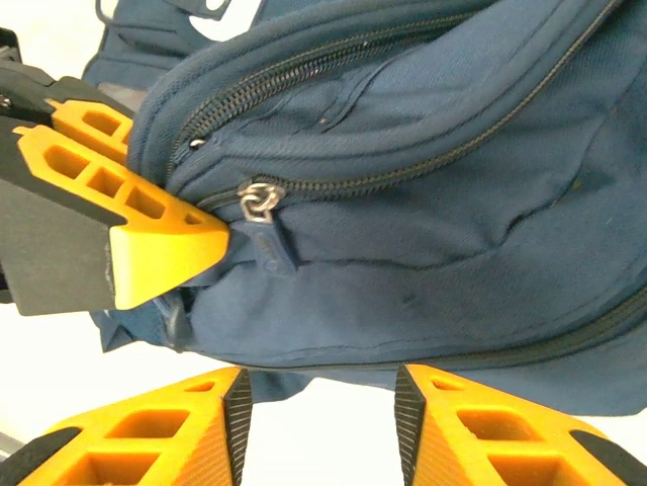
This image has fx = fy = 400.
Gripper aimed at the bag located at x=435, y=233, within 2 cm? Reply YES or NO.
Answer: NO
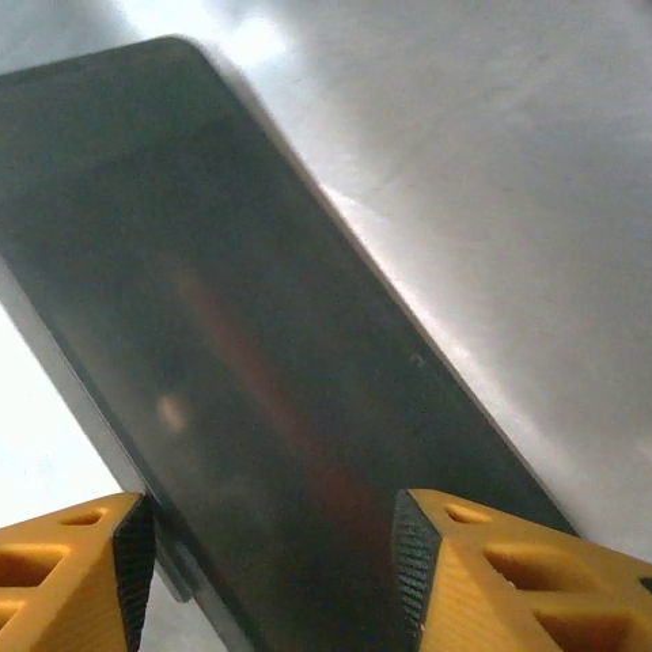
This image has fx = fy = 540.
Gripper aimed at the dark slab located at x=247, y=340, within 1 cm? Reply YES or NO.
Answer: NO
